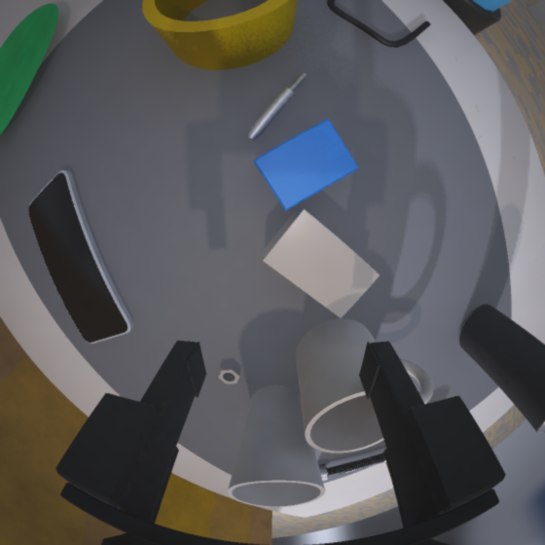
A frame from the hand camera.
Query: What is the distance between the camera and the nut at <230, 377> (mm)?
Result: 191 millimeters.
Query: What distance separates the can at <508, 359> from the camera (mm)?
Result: 112 millimeters.
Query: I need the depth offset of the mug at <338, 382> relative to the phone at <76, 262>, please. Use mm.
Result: -37 millimeters.
